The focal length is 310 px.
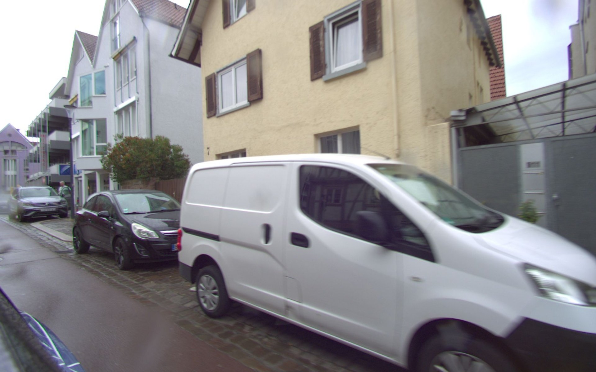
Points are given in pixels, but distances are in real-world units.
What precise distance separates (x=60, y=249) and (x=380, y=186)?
8478mm

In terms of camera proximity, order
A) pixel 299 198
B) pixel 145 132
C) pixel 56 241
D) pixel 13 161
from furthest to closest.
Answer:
pixel 13 161
pixel 145 132
pixel 56 241
pixel 299 198

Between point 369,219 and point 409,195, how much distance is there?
1.60 meters

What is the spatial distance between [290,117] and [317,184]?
6270 mm

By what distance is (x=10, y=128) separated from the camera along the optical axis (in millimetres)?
55959

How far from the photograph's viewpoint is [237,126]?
10.2 meters

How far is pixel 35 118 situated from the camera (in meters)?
36.8

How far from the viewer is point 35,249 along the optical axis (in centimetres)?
746

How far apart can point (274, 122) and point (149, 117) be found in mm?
12870

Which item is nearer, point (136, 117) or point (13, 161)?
point (136, 117)

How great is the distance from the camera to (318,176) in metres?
2.69

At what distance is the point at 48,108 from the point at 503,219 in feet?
149

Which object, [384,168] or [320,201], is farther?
[320,201]

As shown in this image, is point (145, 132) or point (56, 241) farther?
point (145, 132)

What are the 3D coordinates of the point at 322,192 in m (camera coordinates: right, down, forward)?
(0.24, 0.06, 2.55)

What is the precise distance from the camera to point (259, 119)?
31.0 ft

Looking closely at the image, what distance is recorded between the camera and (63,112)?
33834 mm

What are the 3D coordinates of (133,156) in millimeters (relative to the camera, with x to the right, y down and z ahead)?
(-7823, -1347, 15174)

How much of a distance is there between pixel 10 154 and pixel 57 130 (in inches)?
994

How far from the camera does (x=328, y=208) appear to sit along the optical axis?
309 cm

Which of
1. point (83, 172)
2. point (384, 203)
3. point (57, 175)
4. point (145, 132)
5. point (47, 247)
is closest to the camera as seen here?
point (384, 203)

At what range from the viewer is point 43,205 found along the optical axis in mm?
14511

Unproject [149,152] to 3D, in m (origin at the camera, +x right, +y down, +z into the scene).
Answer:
(-6.82, -1.48, 14.69)
